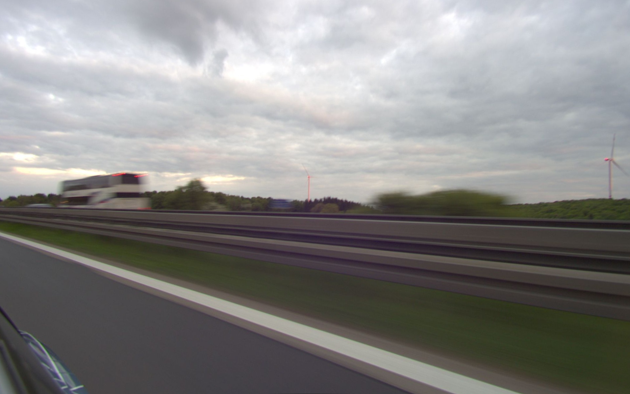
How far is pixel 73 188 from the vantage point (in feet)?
107

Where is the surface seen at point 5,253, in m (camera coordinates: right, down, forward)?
(-9.09, 1.60, 9.52)

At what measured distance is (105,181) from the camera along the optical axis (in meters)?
28.0

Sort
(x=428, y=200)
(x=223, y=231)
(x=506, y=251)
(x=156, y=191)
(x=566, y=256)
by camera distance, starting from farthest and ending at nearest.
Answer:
(x=156, y=191) > (x=428, y=200) > (x=223, y=231) > (x=506, y=251) > (x=566, y=256)

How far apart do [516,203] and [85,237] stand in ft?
74.4

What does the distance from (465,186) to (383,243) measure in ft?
60.8

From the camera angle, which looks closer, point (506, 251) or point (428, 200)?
point (506, 251)

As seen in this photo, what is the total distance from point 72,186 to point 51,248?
27.7 meters

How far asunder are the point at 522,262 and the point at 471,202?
14801 mm

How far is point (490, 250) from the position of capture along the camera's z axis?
17.2 feet

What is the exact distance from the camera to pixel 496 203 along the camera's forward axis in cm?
2070

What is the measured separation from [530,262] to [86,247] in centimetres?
1135

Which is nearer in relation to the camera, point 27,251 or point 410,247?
point 410,247

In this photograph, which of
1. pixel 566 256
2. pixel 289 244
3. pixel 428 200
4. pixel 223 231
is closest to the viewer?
pixel 566 256

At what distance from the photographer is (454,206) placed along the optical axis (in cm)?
1851

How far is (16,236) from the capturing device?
46.4 ft

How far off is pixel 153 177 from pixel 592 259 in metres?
28.4

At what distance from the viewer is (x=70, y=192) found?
1296 inches

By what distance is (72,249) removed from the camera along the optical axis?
10.0 metres

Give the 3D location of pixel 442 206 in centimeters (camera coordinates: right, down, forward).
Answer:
(761, 56, 1969)

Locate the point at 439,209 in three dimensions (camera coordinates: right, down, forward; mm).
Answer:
(8016, 770, 21261)

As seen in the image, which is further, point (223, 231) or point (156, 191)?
point (156, 191)

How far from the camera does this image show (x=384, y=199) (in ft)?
71.9
